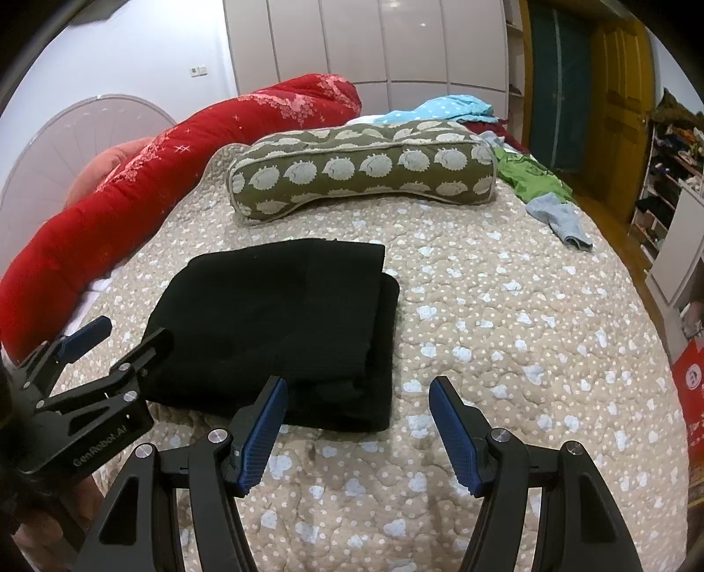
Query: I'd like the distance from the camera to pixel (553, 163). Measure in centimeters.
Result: 205.9 centimetres.
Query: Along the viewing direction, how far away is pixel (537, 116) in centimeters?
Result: 171.8 centimetres.
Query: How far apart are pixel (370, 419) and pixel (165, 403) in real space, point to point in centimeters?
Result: 17.0 centimetres.
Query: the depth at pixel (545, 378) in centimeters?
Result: 16.4 centimetres.
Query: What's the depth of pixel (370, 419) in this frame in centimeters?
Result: 14.9 centimetres.
